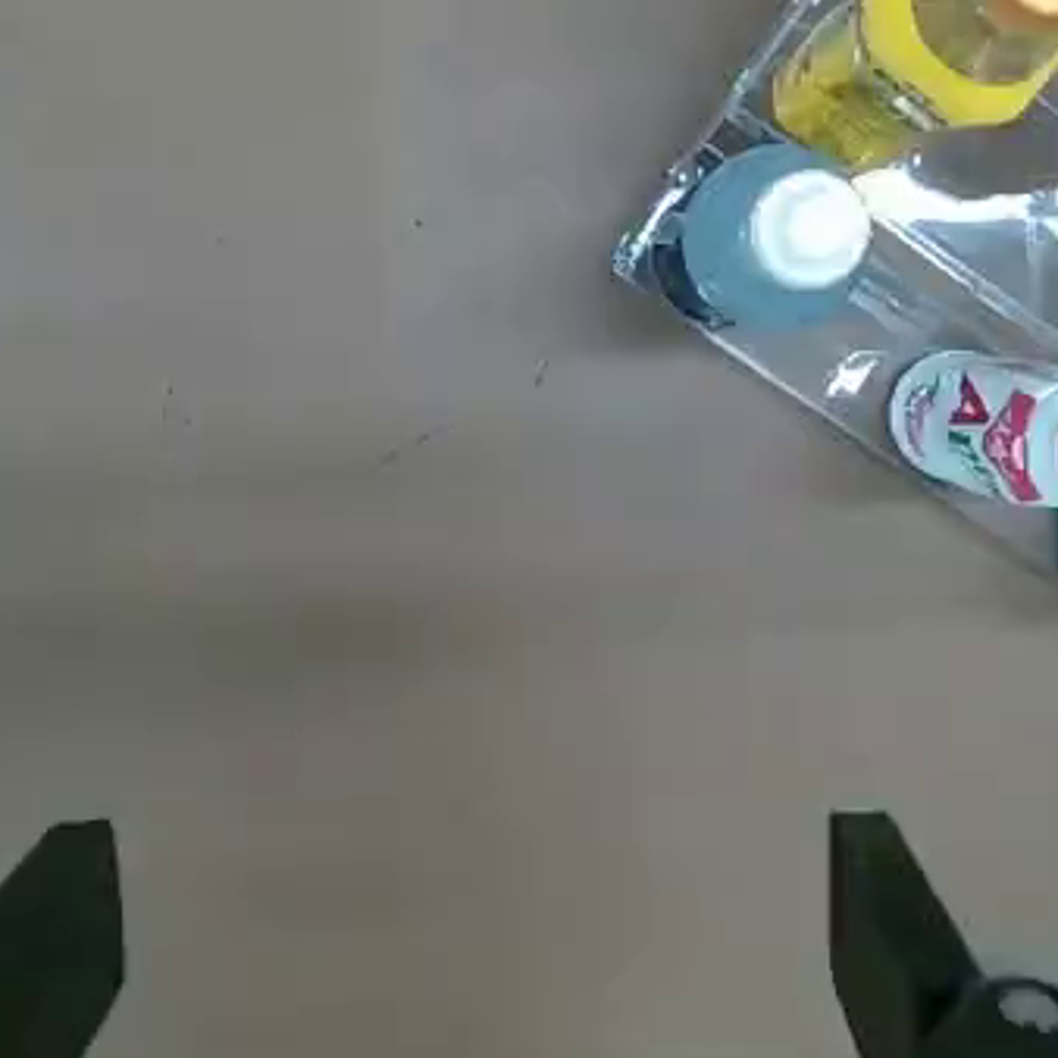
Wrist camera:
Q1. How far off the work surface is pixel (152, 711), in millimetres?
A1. 0 mm.

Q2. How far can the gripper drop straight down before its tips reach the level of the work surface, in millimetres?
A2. 478 mm.

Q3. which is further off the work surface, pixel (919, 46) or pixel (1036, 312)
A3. Pixel (919, 46).

